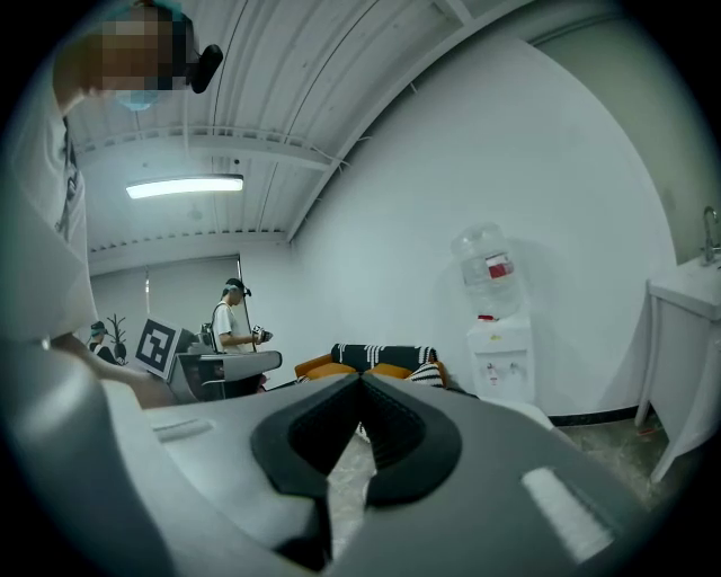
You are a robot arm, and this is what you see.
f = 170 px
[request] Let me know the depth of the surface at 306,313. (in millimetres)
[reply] I'd say 3083 millimetres.
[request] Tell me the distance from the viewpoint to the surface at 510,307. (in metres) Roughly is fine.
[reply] 0.62 metres.
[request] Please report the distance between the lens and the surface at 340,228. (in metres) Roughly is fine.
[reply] It's roughly 1.98 metres from the lens.
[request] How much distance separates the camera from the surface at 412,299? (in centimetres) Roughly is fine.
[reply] Roughly 133 centimetres.
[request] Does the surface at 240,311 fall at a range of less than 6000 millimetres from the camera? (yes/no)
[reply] yes
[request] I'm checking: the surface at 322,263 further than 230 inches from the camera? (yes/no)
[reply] no
